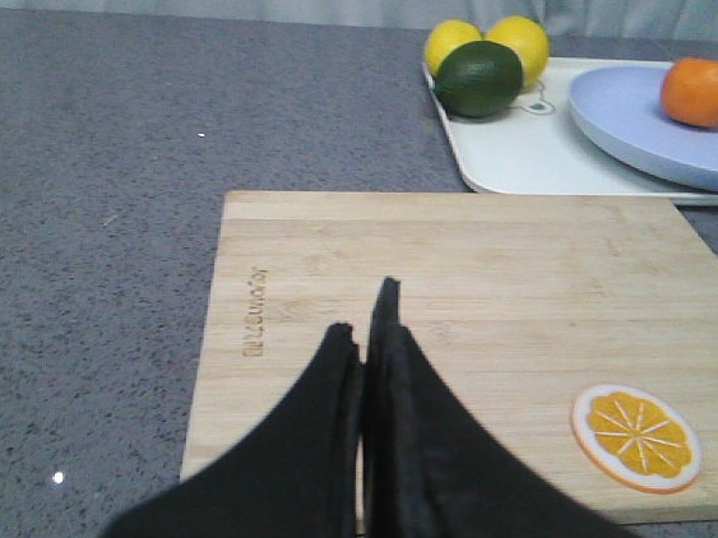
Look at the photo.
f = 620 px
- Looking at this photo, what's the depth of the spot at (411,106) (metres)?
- 0.592 metres
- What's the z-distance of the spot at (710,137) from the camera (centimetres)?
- 56.9 centimetres
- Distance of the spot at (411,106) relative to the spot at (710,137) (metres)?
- 0.279 metres
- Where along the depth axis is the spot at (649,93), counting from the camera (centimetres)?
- 62.6 centimetres
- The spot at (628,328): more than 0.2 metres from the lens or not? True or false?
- True
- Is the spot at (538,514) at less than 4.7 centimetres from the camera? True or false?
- False
